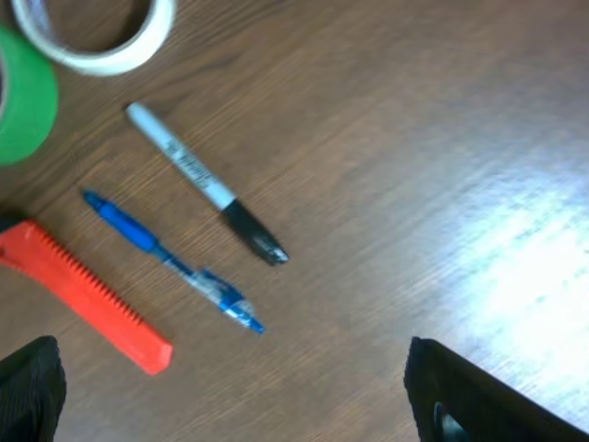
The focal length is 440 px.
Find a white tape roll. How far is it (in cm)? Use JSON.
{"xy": [106, 63], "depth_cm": 25.3}
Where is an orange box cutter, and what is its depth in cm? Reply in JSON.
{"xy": [15, 242], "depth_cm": 27.0}
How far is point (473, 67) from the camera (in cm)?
26.3
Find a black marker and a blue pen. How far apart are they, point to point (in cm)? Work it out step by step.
Black marker: pixel (246, 226), depth ≈ 26.8 cm
Blue pen: pixel (205, 281), depth ≈ 27.9 cm
Difference in the image plane ≈ 4.5 cm
Depth difference = 27.9 - 26.8 = 1.1 cm
Straight-line distance = √(difference in the image plane² + depth difference²) = √(4.5² + 1.1²) = 4.6 cm
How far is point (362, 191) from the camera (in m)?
0.272
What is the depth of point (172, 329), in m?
0.285
